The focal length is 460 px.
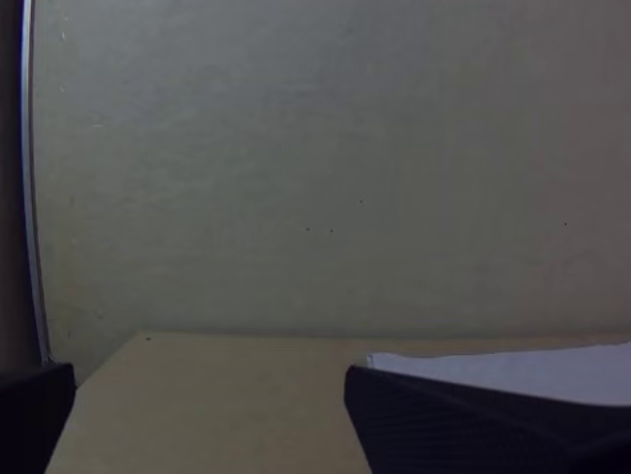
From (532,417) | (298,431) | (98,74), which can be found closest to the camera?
(532,417)

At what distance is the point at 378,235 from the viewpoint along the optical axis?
1.898 feet

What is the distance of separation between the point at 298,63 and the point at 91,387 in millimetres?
437

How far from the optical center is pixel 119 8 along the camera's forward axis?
526 mm

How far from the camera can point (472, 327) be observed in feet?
1.955

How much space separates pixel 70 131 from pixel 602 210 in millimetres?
753

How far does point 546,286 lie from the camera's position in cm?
58.7

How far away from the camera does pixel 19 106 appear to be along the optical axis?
53.6cm

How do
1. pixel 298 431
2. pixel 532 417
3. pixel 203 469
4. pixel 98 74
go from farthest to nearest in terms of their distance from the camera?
1. pixel 98 74
2. pixel 298 431
3. pixel 203 469
4. pixel 532 417

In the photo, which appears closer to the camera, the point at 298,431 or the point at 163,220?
the point at 298,431

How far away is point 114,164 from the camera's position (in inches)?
22.02

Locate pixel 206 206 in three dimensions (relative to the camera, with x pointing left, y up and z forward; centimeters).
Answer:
(13.7, 3.9, 57.0)

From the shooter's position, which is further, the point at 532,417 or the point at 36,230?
the point at 36,230

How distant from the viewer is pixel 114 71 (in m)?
0.540

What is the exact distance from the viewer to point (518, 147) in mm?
561

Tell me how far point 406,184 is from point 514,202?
0.501 feet

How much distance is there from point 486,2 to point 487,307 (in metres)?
0.405

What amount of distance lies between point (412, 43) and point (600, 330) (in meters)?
0.485

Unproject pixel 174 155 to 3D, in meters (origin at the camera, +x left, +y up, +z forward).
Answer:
(0.176, 0.105, 0.560)

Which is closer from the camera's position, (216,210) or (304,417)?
(304,417)

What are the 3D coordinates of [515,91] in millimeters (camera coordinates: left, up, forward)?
(-273, 190, 551)

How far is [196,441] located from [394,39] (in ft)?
1.639

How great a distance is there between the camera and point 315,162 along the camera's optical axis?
0.564m
